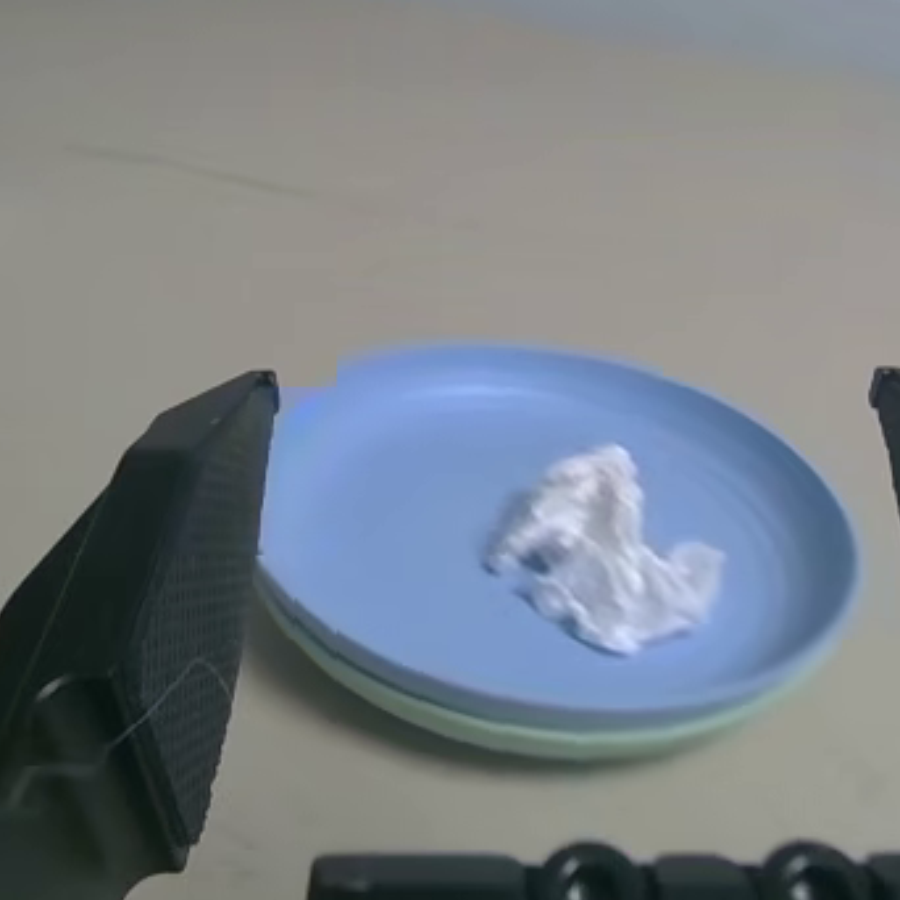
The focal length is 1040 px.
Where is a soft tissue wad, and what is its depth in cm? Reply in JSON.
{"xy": [601, 548], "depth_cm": 32.7}
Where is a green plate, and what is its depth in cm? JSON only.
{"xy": [535, 743], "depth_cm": 26.7}
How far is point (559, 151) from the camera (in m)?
0.766
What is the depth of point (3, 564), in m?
0.320
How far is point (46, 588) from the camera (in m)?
0.086
